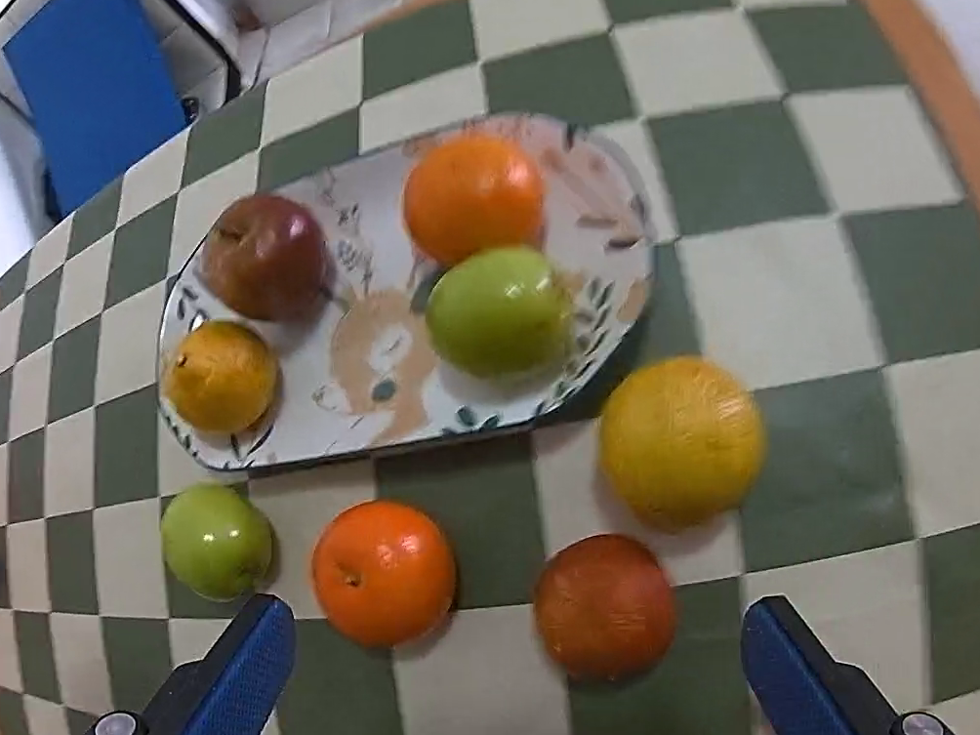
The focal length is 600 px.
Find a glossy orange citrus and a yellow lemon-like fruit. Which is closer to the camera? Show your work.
Glossy orange citrus: pixel (382, 567), depth ≈ 22.7 cm
Yellow lemon-like fruit: pixel (679, 427), depth ≈ 19.4 cm
Comparison: 19.4 < 22.7
Closer: yellow lemon-like fruit
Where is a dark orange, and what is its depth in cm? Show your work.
Position in the image: (604, 607)
Endpoints: (537, 624), (671, 590)
Span in the image = sqrt((671 - 537)^2 + (624 - 590)^2) = 138 px
Real span ≈ 4.8 cm
Depth = focal length * real span / span in the image = 600 * 4.8 / 138 = 20.9 cm
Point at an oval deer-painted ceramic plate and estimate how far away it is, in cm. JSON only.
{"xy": [365, 383], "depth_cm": 28.3}
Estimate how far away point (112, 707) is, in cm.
31.9
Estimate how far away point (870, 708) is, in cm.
7.1
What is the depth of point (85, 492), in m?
0.352
